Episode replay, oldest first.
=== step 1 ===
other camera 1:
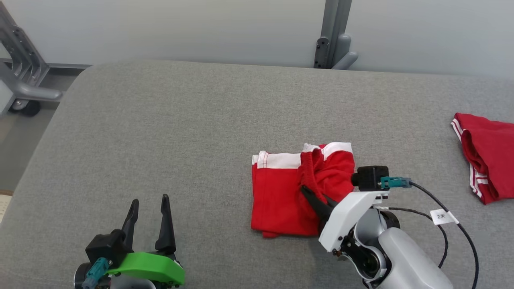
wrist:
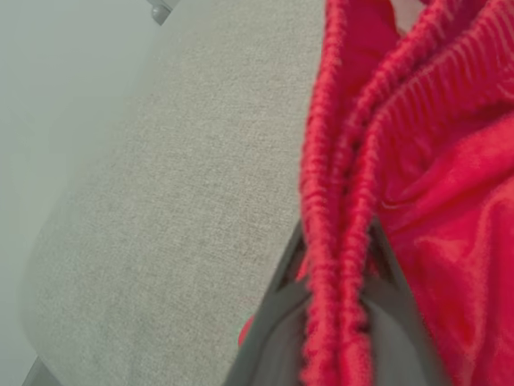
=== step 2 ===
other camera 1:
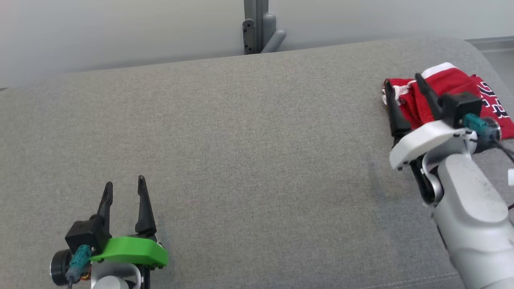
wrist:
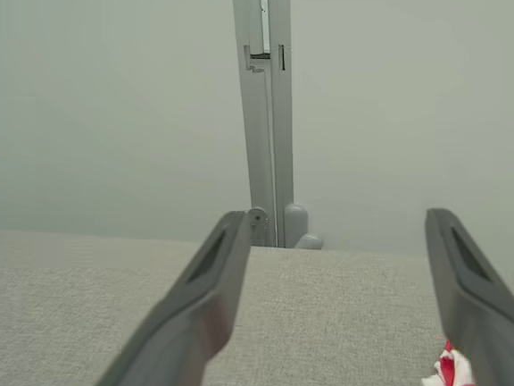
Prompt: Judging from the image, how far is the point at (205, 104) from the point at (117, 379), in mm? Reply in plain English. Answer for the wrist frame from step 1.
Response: Just about 202mm.

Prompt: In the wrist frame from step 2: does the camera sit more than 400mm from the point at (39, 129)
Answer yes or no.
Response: Yes.

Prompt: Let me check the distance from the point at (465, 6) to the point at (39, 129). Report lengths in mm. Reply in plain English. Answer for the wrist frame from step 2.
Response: 592mm

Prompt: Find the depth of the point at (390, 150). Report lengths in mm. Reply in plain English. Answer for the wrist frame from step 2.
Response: The camera is 545mm from the point at (390, 150).

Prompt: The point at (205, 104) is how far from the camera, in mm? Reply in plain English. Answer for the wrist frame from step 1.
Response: It's 354mm away.

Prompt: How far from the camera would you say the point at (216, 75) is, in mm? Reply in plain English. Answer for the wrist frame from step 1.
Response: 366mm, roughly.

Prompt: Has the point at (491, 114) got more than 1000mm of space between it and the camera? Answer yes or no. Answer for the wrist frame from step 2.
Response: No.

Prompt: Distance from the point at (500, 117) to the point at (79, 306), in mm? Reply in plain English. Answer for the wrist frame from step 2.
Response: Approximately 474mm.

